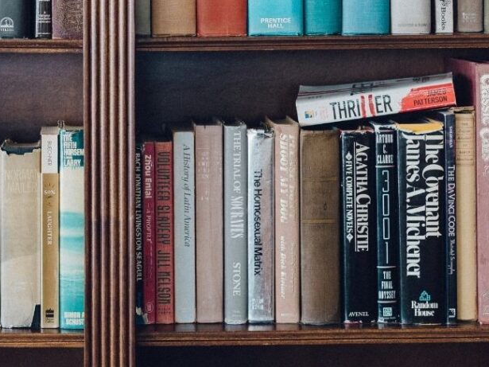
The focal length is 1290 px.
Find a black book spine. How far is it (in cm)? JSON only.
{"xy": [386, 224], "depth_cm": 153.3}
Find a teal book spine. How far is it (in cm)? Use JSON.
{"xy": [72, 228], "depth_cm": 153.5}
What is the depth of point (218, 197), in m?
1.546
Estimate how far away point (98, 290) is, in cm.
150.5
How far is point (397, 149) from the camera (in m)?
1.529
